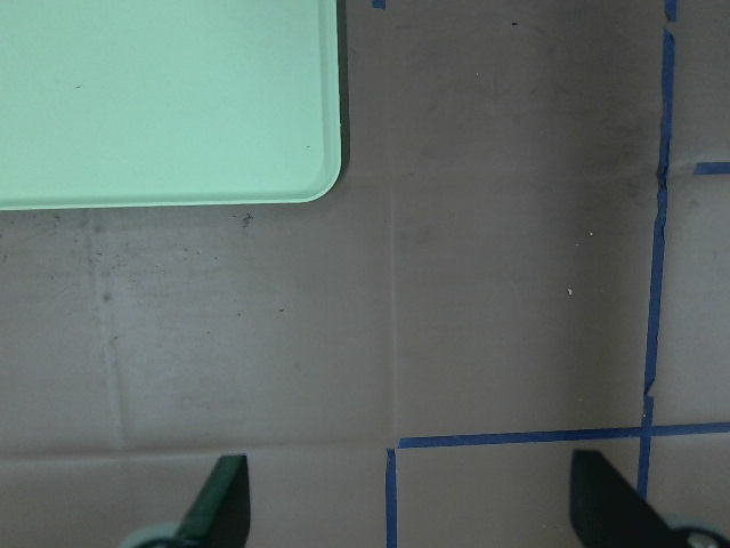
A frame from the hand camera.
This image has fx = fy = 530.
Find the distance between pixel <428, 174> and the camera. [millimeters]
439 millimeters

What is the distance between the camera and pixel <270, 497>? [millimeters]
489 millimeters

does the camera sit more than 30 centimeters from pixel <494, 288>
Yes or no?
Yes

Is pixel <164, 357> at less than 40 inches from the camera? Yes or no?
Yes

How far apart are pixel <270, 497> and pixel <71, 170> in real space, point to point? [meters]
0.332 meters

